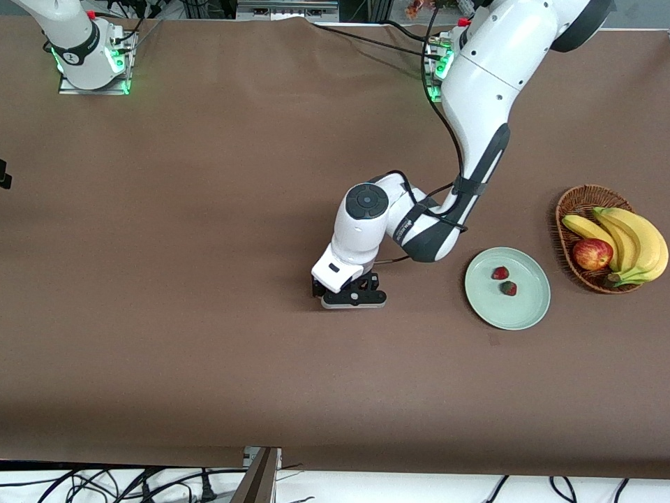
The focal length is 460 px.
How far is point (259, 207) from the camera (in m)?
1.148
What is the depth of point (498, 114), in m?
0.672
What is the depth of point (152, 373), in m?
1.015
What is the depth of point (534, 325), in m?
1.042
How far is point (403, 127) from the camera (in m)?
1.219
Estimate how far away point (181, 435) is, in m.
0.977
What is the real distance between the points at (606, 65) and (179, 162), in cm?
122.9
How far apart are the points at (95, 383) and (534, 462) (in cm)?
95.7
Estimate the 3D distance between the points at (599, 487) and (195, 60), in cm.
141.0
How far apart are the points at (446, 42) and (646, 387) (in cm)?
96.3
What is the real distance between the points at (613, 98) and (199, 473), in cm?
143.6
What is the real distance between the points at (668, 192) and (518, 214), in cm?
40.4
